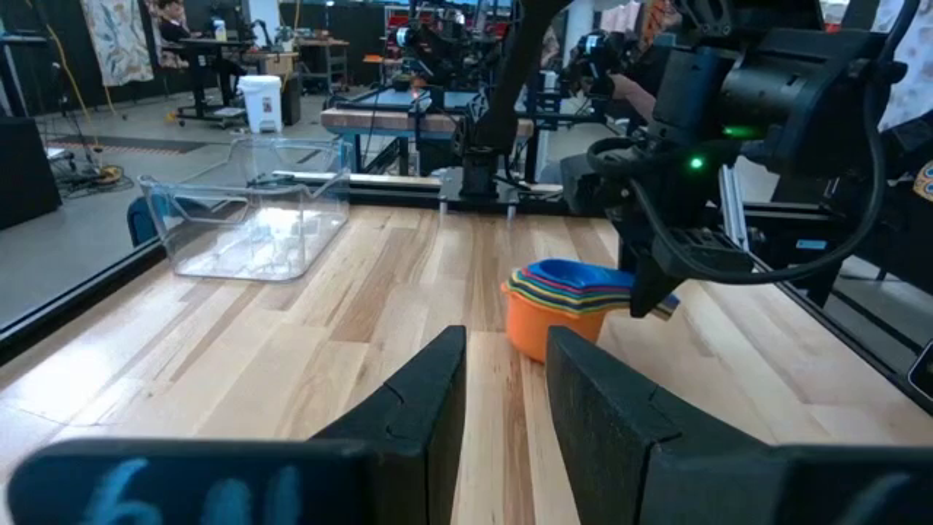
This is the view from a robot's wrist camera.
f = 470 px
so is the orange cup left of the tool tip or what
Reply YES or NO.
NO
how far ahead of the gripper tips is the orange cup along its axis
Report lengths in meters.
0.252 metres
